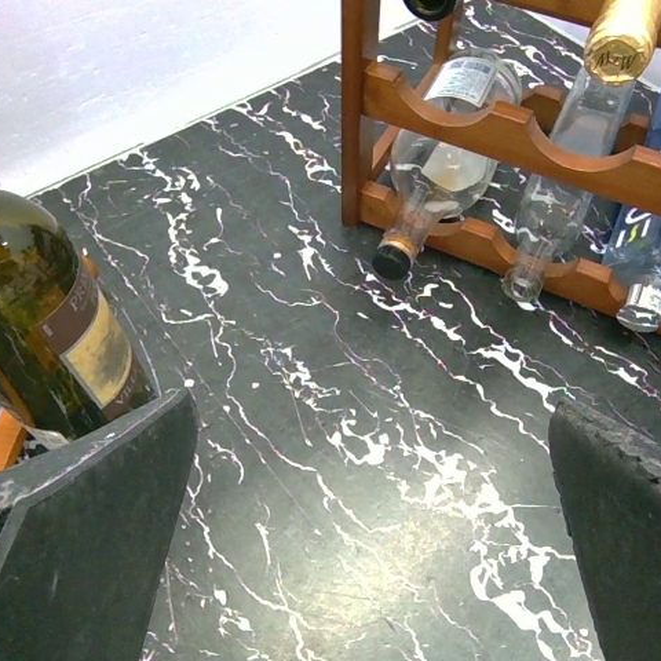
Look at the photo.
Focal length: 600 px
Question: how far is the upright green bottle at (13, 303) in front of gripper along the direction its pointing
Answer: 3.6 inches

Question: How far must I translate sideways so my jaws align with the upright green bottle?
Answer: 6.1 inches to the left

